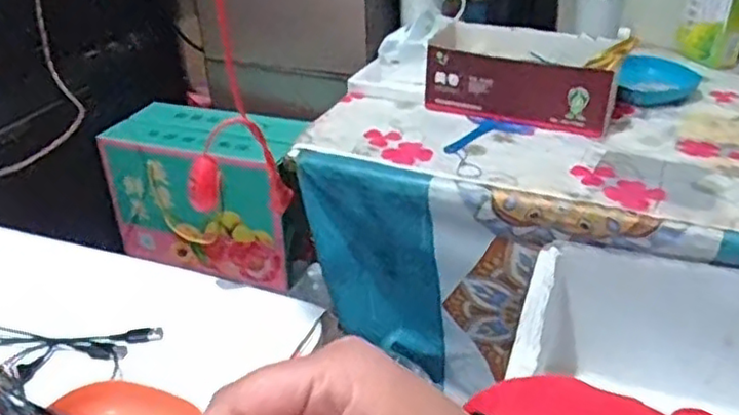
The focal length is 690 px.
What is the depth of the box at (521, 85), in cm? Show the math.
Edge pixels: (425, 79), (614, 105)
Real size: about 26.9 cm
Size in the image = sqrt((614 - 425)^2 + (105 - 79)^2) = 191 px
Distance = focal length * real size / size in the image = 690 * 26.9 / 191 = 97.2 cm
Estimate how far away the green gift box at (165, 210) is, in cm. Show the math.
Edge pixels: (96, 137), (279, 160)
Real size: about 31.7 cm
Size in the image = sqrt((279 - 96)^2 + (160 - 137)^2) = 184 px
Distance = focal length * real size / size in the image = 690 * 31.7 / 184 = 118.9 cm
